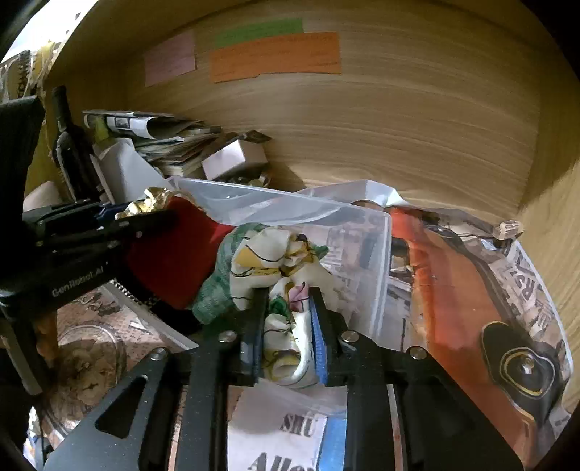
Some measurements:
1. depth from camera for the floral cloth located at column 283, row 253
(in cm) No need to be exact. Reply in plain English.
The floral cloth located at column 283, row 253 sits about 12 cm away.
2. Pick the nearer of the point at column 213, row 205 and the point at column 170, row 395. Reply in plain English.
The nearer one is the point at column 170, row 395.
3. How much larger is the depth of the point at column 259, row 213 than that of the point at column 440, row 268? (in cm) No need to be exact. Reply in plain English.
Approximately 7 cm.
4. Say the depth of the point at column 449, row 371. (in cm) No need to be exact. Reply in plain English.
Estimated at 12 cm.
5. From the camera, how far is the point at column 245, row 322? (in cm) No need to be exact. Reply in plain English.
Roughly 9 cm.
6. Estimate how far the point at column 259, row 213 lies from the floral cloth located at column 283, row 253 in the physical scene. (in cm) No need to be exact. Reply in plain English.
My estimate is 17 cm.
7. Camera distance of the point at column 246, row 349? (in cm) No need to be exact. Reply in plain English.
The camera is 7 cm from the point at column 246, row 349.
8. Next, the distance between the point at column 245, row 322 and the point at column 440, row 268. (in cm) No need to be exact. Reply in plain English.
Looks like 23 cm.
